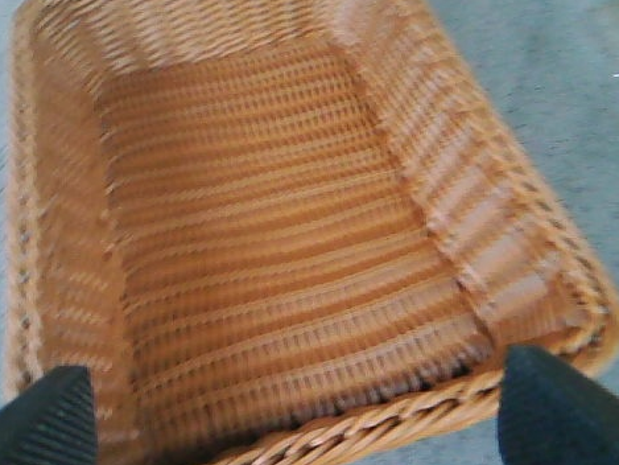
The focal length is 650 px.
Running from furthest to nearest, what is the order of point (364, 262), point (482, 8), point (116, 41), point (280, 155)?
point (482, 8), point (116, 41), point (280, 155), point (364, 262)

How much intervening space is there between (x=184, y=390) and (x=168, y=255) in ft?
0.259

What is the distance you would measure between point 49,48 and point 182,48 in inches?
3.36

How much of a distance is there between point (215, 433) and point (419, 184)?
17.4 cm

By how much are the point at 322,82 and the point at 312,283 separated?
156 millimetres

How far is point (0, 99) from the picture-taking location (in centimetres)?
44.4

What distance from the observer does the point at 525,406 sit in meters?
0.099

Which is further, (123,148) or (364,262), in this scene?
(123,148)

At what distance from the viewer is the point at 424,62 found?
1.211ft

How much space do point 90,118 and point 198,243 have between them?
12.1 centimetres

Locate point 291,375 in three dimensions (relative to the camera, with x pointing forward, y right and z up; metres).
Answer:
(0.303, -0.009, -0.067)

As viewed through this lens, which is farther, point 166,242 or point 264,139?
point 264,139

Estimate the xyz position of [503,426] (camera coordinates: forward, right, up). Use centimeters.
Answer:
(10.7, 3.2, -3.2)

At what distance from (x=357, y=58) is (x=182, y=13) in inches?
4.70

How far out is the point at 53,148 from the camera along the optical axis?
346 mm

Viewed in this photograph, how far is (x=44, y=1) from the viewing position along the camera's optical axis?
402mm

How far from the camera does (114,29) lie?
42.6cm

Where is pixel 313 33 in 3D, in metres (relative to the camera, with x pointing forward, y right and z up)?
(0.458, 0.003, 0.140)

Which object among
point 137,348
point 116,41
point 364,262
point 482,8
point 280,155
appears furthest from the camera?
point 482,8

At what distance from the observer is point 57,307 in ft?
0.921

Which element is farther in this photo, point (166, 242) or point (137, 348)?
point (166, 242)

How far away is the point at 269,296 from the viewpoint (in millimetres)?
330

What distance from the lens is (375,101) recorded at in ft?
1.351
